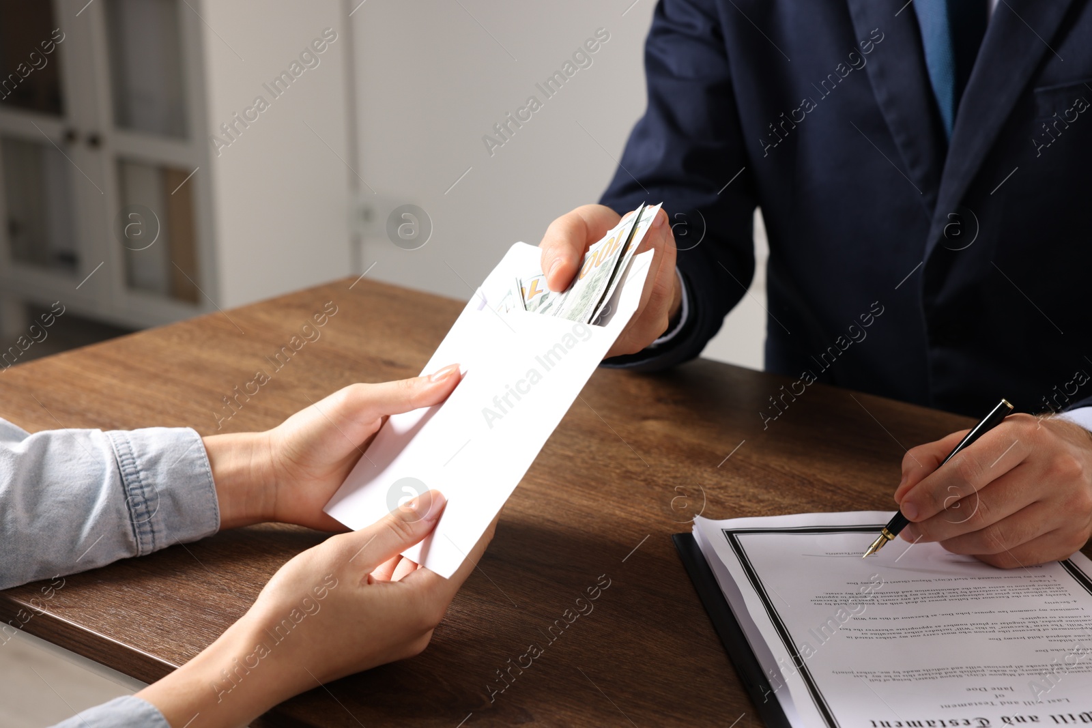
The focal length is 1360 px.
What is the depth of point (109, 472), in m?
0.79
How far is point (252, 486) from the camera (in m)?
0.80
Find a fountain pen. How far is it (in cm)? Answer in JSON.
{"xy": [964, 443], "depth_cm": 79.2}
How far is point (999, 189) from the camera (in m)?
1.03
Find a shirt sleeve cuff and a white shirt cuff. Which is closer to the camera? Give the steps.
Shirt sleeve cuff: pixel (166, 486), depth ≈ 79.5 cm
White shirt cuff: pixel (682, 314), depth ≈ 104.2 cm
Depths: 79.5 < 104.2
Answer: shirt sleeve cuff
